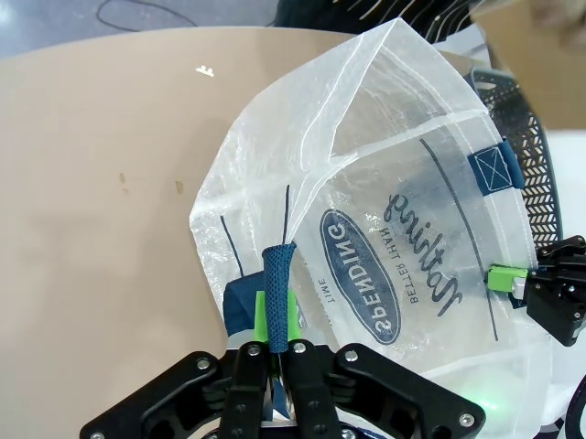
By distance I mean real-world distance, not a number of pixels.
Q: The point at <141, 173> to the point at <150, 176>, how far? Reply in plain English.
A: About 1.0cm, straight-line.
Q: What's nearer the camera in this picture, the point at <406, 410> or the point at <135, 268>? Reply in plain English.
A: Closer: the point at <406, 410>
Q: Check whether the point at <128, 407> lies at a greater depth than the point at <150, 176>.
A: No.
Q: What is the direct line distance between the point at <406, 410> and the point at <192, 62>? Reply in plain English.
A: 38.4cm
